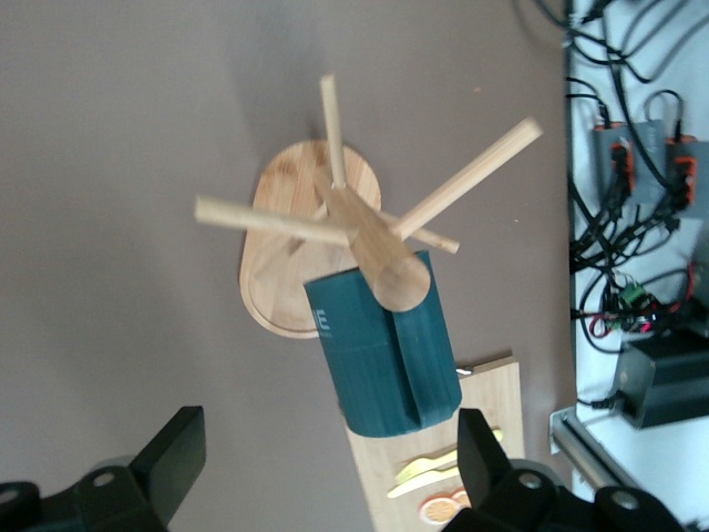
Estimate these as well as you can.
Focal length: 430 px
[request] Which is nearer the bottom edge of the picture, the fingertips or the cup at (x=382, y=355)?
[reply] The fingertips.
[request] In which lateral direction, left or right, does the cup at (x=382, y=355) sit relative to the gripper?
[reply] Right.
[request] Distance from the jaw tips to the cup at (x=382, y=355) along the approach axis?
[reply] About 0.062 m.
